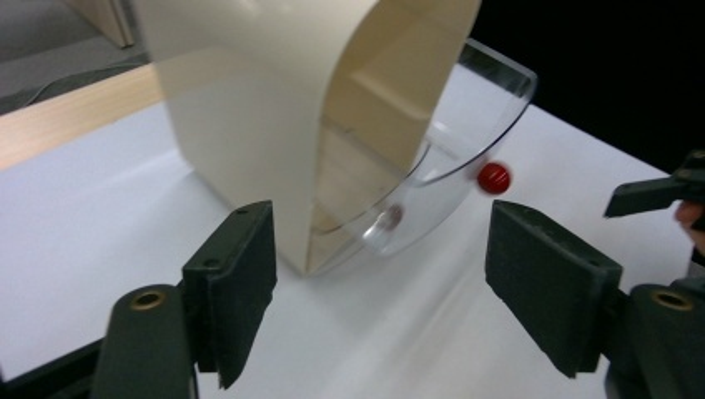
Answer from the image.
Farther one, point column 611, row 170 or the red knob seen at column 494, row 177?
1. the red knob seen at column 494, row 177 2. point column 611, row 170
2. point column 611, row 170
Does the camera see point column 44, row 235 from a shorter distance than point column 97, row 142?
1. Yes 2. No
1. Yes
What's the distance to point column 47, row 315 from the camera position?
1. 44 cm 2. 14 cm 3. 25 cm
3. 25 cm
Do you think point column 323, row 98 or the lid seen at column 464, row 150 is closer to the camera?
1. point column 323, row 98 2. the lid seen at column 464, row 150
1. point column 323, row 98
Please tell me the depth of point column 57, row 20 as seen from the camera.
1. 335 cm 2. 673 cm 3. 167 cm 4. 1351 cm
3. 167 cm
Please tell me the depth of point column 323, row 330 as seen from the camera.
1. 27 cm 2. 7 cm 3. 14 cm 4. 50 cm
1. 27 cm
